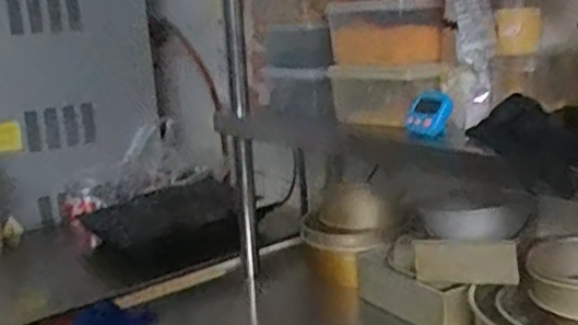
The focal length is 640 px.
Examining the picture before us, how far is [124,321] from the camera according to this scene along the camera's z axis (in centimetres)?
115.3

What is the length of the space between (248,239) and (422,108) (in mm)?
480

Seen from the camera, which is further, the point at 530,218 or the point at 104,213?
the point at 104,213

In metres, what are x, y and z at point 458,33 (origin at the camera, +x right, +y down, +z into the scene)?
(0.229, -0.174, 0.854)

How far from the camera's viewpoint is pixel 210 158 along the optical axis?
1.583 metres

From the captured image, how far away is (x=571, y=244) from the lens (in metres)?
0.900

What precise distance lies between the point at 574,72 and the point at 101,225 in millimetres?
1040

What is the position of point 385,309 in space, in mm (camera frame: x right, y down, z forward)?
(166, 253, 1103)

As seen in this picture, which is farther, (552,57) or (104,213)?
(104,213)

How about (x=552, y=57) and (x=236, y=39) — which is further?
(x=236, y=39)

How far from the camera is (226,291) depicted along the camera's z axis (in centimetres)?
129.2

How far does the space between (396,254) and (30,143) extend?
974mm

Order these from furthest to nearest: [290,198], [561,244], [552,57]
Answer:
[290,198] > [561,244] > [552,57]

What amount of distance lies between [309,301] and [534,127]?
0.690m

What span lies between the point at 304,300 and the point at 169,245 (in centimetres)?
33.4

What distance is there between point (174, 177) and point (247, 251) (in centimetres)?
43.1

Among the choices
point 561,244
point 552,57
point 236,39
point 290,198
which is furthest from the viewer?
point 290,198

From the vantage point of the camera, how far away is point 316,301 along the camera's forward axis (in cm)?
137.6

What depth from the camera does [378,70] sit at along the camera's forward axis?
2.971 feet

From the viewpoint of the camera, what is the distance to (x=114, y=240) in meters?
1.460

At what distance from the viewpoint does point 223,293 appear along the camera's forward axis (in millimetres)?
1289

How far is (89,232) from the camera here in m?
1.468

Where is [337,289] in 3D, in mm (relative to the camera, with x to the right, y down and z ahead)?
(90, 236, 1190)
